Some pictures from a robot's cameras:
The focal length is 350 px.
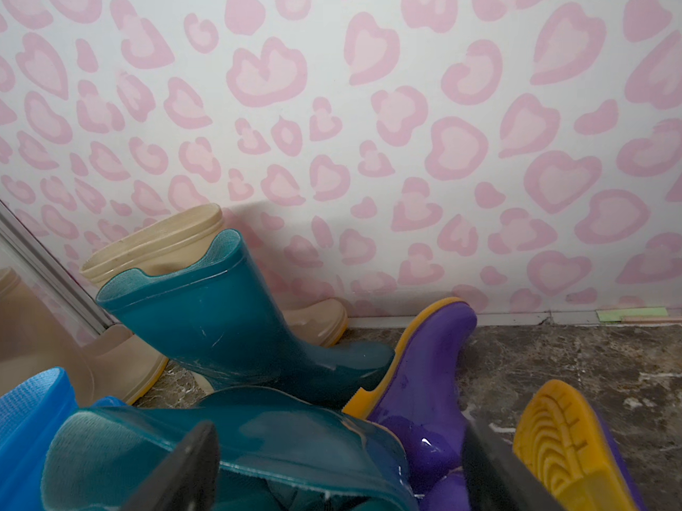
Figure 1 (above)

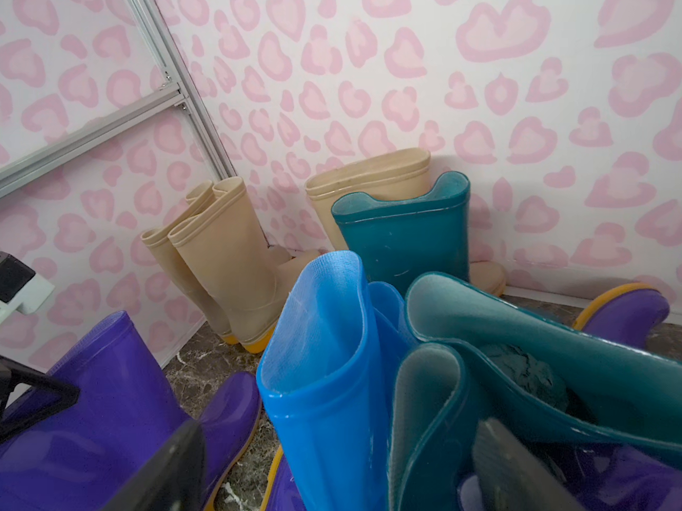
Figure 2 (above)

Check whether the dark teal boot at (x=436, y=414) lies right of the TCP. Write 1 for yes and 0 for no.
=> 1
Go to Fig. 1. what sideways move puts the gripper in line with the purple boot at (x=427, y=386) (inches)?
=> 3.8 inches right
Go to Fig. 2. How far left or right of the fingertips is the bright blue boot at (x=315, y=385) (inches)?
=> 0.4 inches left
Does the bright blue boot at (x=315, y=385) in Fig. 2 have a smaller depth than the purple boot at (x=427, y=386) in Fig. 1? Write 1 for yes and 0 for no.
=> 1
